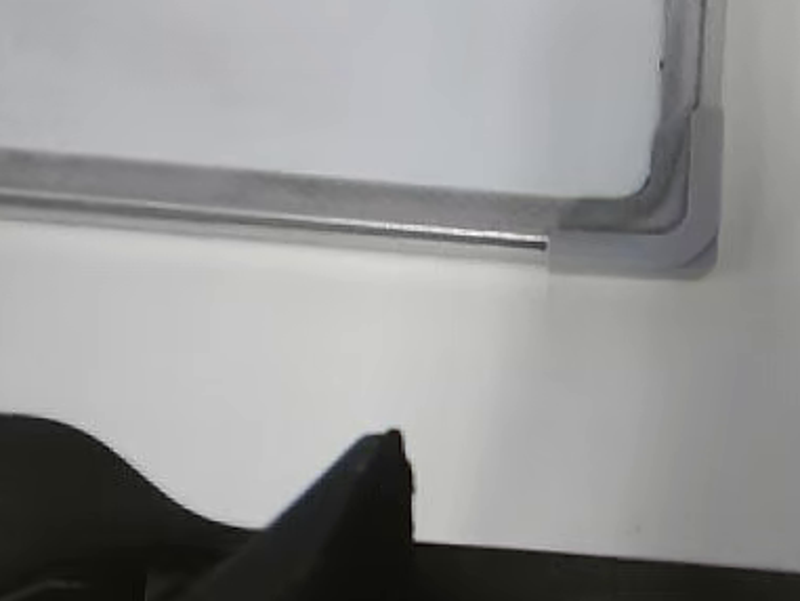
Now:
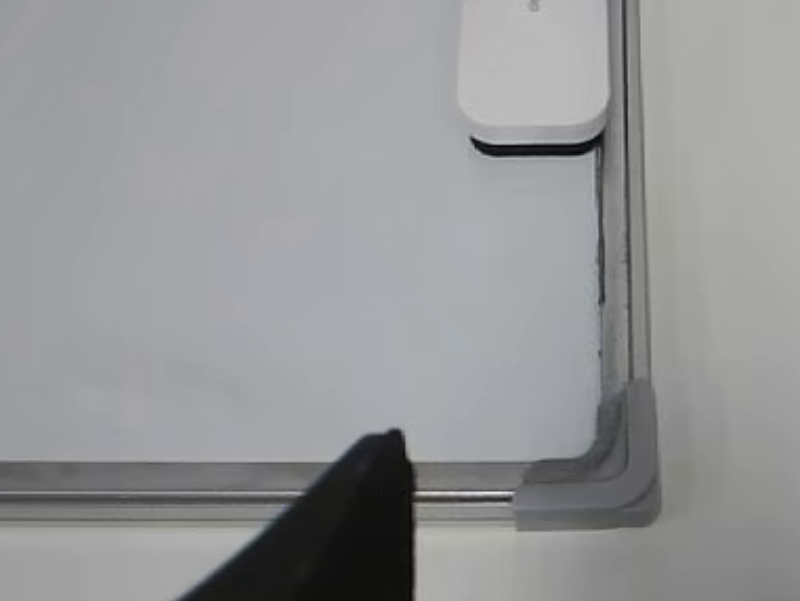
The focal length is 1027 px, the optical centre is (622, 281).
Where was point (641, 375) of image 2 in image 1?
[709, 100]
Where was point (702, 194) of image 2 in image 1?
out of view
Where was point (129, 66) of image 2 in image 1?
out of view
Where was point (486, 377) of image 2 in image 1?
[519, 82]
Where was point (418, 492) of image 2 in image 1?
[436, 226]
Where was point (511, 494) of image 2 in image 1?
[545, 240]
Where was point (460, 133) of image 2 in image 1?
out of view
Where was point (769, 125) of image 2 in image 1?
out of view
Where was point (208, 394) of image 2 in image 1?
[181, 74]
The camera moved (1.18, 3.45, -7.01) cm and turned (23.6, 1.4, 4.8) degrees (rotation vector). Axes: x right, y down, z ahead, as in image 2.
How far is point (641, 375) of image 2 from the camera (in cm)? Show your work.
Match in image 1: (709, 100)
Lens distortion: small
Without the rotation = (709, 100) rotated by (-23.6, -1.4, -4.8) degrees = (687, 523)
Parallax in y = 523 - 375 = 148 px
Pixels from centre = 523 - 281 = 242 px
Depth = (focal length · move down - pixels from centre · move ahead) / parallax = (1027 · 3.45 - 242 · (-7.01)) / 148 = (3543.15 - (-1696.42)) / 148 = 5239.57 / 148 = 35.4 cm
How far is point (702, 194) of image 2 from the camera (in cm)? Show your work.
Match in image 1: out of view, so can't triangulate
Depth ≈ 41.8 cm
